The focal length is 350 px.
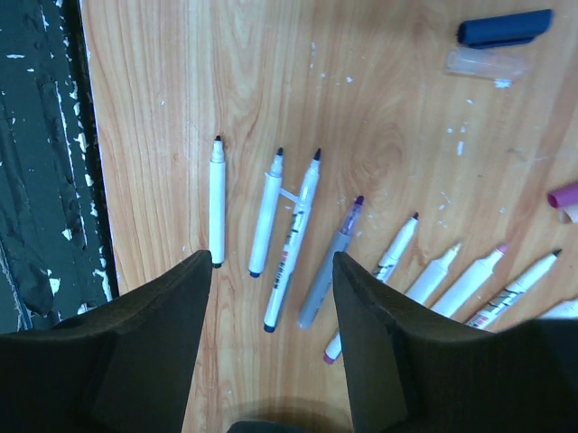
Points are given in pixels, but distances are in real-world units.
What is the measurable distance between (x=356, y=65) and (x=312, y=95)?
0.027m

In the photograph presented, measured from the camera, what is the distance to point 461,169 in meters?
0.212

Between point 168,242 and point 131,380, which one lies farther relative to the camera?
point 168,242

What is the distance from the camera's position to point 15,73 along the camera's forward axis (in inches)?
7.26

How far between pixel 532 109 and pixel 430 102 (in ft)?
0.197

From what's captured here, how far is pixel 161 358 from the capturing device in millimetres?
92

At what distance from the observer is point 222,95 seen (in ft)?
0.629

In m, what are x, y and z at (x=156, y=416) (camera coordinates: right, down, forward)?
(-0.033, 0.052, 0.089)

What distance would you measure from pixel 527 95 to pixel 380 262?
12.9 cm

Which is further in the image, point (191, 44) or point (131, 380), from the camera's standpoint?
point (191, 44)

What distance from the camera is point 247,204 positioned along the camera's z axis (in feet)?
0.717

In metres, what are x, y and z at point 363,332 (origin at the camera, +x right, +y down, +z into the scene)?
(0.020, 0.031, 0.092)

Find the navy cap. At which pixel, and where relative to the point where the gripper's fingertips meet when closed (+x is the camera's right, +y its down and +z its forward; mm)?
(505, 27), offset (114, -112, 23)

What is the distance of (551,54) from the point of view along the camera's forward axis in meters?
0.187

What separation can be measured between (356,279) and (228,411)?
0.822ft

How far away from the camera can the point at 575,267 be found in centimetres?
24.4

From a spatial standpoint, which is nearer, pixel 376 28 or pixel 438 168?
pixel 376 28

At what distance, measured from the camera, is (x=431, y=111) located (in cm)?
19.8
